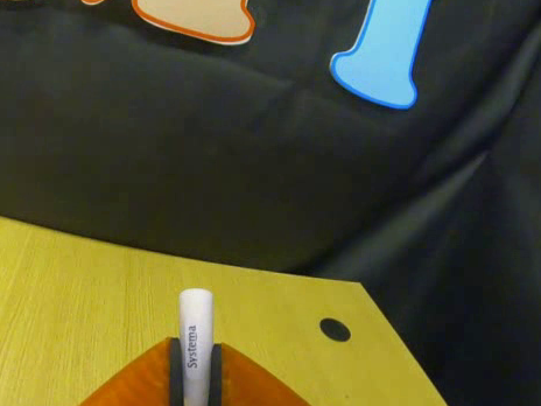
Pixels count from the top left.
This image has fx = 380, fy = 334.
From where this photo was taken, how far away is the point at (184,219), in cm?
Close to 54.1 centimeters.
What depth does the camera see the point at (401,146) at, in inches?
23.5 inches from the camera.
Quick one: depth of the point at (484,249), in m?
Roughly 0.691 meters from the viewpoint.
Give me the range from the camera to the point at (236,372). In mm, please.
About 116 millimeters.
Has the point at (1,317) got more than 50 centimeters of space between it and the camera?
No.
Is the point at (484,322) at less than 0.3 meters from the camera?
No.
